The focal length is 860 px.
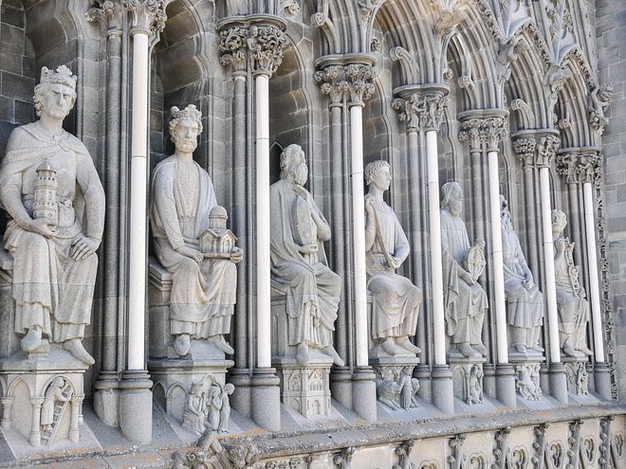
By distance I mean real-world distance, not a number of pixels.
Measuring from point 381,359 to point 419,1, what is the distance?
18.3ft

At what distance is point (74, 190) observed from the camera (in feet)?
27.0

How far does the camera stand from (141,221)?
28.6 feet

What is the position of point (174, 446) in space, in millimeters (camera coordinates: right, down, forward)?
(-1378, 2108, 8470)

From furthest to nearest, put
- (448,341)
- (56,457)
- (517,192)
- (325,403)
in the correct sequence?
(517,192)
(448,341)
(325,403)
(56,457)

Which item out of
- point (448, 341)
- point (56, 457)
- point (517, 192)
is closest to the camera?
point (56, 457)

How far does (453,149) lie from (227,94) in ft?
18.1

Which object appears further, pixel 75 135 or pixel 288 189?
pixel 288 189

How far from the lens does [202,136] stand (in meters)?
10.2

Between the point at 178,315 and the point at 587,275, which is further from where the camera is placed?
the point at 587,275

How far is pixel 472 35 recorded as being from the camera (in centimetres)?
1462

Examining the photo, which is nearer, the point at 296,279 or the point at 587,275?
the point at 296,279

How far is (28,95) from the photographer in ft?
31.1

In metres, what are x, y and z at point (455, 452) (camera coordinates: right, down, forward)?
(2.01, 3.08, 12.11)

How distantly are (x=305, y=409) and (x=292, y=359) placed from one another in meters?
0.62

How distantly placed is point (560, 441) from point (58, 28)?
10.5 metres

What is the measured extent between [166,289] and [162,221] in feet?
2.40

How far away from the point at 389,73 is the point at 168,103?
13.5ft

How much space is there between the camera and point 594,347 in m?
17.0

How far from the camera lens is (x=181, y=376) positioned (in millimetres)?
8947

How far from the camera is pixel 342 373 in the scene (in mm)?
11188

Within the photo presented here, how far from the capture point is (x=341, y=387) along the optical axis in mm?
11188

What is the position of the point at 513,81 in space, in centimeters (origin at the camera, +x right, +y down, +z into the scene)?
(376, -287, 1613)
